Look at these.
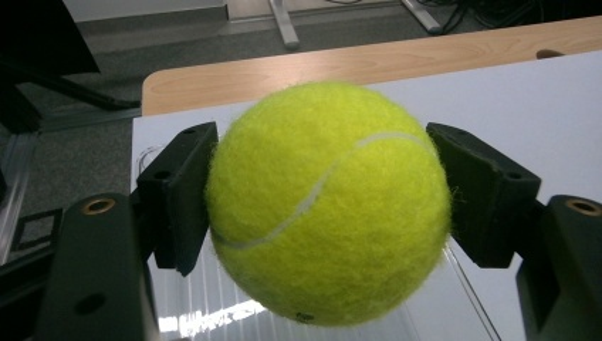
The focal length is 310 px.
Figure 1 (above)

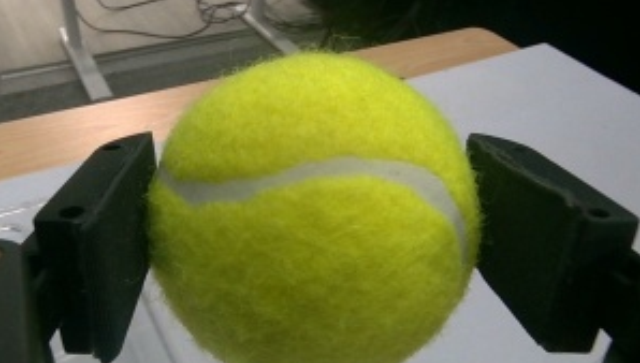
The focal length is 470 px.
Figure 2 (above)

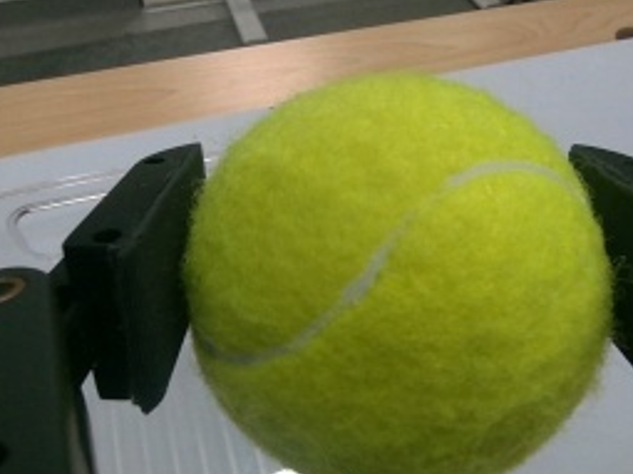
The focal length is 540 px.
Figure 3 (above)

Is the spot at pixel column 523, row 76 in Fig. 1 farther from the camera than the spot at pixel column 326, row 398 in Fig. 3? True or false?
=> True
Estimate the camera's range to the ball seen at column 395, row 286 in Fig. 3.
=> About 6.9 centimetres
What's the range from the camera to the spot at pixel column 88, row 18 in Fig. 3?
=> About 163.1 centimetres
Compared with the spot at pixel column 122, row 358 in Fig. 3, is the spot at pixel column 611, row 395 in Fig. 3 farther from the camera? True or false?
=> True
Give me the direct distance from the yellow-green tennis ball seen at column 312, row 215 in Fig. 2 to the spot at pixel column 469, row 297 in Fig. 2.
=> About 26.1 centimetres
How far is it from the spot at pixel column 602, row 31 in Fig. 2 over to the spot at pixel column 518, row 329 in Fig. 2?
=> About 114.6 centimetres
